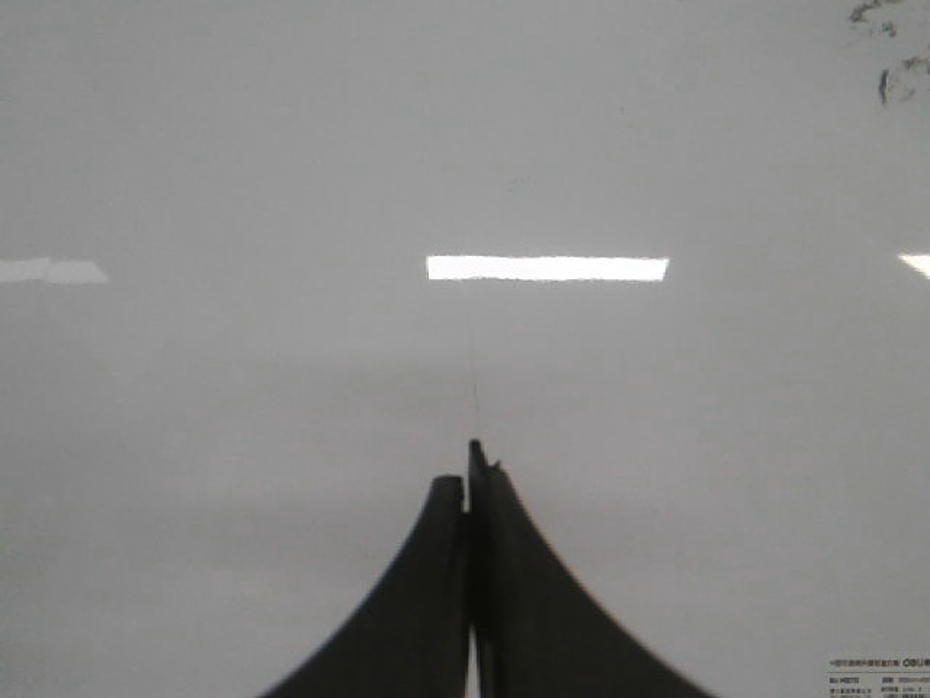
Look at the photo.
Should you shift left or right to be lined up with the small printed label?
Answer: Right.
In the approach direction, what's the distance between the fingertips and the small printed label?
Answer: About 0.125 meters.
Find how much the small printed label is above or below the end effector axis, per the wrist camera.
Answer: Down: 0.159 meters.
